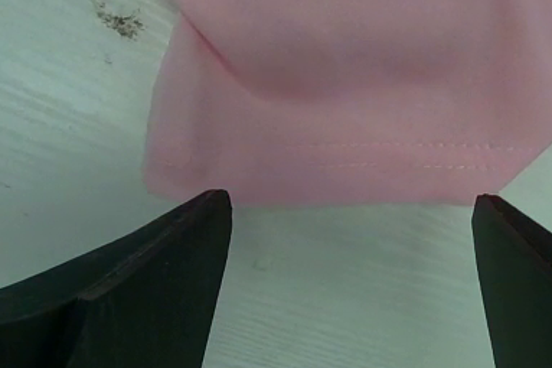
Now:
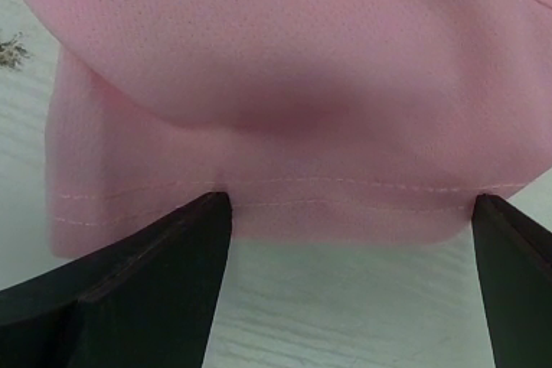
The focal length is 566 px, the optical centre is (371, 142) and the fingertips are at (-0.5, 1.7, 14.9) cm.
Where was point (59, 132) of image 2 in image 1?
[166, 90]
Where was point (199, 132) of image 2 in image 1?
[278, 92]
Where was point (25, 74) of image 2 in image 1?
[139, 43]
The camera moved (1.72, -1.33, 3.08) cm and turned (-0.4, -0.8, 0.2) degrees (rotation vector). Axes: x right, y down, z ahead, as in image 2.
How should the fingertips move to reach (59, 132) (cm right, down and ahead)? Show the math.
Same point in image 1: (166, 90)
Lens distortion: small
With the camera's turn undone = (166, 90) rotated by (0.4, 0.8, -0.2) degrees = (175, 87)
Shift in x = 175 - 59 = 116 px
Pixels from centre = 175 - 371 = -196 px
Depth = (focal length * move right - pixels from centre * move ahead) / shift = (566 * 1.72 - (-196) * 3.08) / 116 = (973.52 - (-603.68)) / 116 = 1577.2 / 116 = 13.6 cm
Right of the camera = (x - centre x) * depth / focal length = (59 - 371) * 13.6 / 566 = -7.5 cm
Down from the camera = (y - centre y) * depth / focal length = (132 - 142) * 13.6 / 566 = -0.2 cm
Offset = (right, down, depth) - fingertips = (-7.5, -0.2, 13.6) - (-0.5, 1.7, 14.9) = (-7.0, -1.9, -1.3) cm
Is that point where the fingertips would close? no
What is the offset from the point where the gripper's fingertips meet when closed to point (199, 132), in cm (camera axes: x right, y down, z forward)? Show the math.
Same point in image 1: (278, 92)
Lens distortion: small
With the camera's turn undone = (278, 92) rotated by (0.4, 0.8, -0.2) degrees = (286, 88)
Shift in x = 286 - 199 = 87 px
Pixels from centre = 286 - 371 = -85 px
Depth = (focal length * move right - pixels from centre * move ahead) / shift = (566 * 1.72 - (-85) * 3.08) / 87 = (973.52 - (-261.8)) / 87 = 1235.32 / 87 = 14.2 cm
Right of the camera = (x - centre x) * depth / focal length = (199 - 371) * 14.2 / 566 = -4.3 cm
Down from the camera = (y - centre y) * depth / focal length = (132 - 142) * 14.2 / 566 = -0.3 cm
Offset = (right, down, depth) - fingertips = (-4.3, -0.3, 14.2) - (-0.5, 1.7, 14.9) = (-3.8, -2.0, -0.7) cm
Is that point where the fingertips would close? maybe
